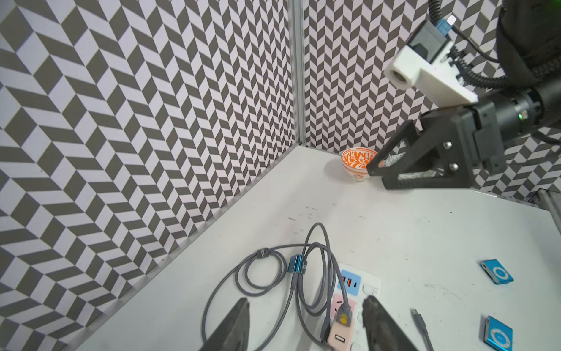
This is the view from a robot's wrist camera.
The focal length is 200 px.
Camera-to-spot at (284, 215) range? approx. 49.4 cm
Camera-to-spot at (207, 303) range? approx. 35.3 cm
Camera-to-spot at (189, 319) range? approx. 33.9 cm
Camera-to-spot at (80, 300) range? approx. 33.8 cm
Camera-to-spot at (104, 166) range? approx. 32.7 cm
